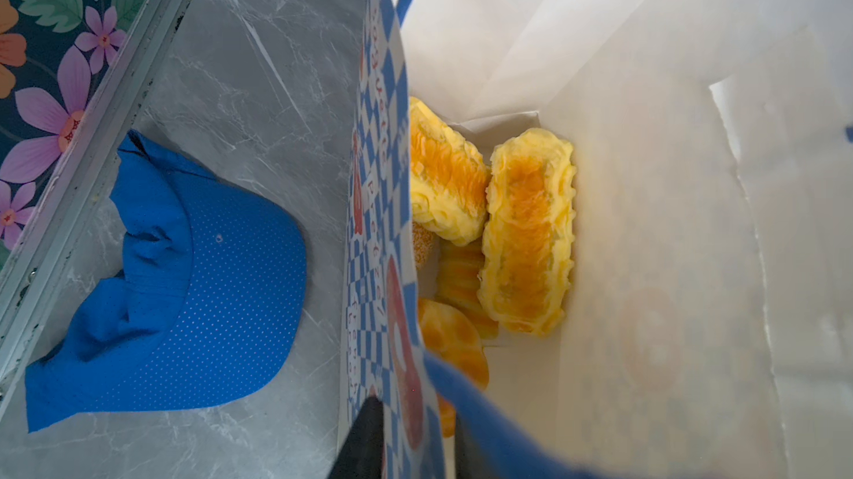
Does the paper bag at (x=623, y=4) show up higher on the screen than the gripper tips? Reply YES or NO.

YES

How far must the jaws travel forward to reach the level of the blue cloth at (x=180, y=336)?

Around 152 millimeters

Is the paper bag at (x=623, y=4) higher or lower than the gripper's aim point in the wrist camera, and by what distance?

Up 82 millimeters

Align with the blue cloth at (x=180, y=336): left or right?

Left

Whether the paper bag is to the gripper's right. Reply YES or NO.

YES

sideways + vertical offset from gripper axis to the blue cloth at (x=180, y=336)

Left 176 millimeters, down 125 millimeters

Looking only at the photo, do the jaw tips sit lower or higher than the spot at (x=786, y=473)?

Higher

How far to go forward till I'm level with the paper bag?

Around 132 millimeters

